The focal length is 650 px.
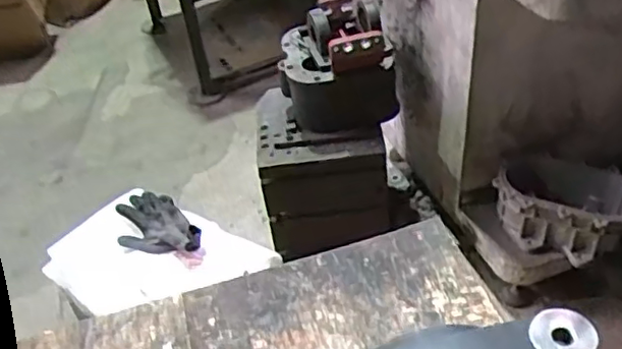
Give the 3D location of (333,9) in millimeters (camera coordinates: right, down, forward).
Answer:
(50, -366, 1441)

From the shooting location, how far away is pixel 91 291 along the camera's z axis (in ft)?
3.718

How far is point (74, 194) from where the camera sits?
194.9 centimetres

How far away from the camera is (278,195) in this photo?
4.724ft

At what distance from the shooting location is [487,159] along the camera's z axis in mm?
1385

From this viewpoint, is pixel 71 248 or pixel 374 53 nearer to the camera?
pixel 71 248

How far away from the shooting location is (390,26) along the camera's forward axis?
1.562 m

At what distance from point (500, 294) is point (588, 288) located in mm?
195

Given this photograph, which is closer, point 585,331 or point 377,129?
point 585,331

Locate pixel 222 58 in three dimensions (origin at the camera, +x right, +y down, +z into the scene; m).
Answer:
(-0.338, -0.443, 2.476)

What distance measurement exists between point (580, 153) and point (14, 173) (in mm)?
1611

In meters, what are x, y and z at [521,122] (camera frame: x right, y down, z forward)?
(0.435, -0.107, 1.342)

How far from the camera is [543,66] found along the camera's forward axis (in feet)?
4.160

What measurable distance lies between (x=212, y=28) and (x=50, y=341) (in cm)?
201.8

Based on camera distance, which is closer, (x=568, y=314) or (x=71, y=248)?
(x=568, y=314)

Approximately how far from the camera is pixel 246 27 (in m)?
2.636

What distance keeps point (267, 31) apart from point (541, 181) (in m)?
1.575

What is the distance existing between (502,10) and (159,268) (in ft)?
2.484

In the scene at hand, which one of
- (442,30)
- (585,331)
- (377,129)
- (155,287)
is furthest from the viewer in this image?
(377,129)

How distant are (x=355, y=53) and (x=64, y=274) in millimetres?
700

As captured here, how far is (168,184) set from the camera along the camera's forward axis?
1862 mm

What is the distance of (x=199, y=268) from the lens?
1.106m

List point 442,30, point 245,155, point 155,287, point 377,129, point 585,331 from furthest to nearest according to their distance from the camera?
point 245,155, point 377,129, point 442,30, point 155,287, point 585,331
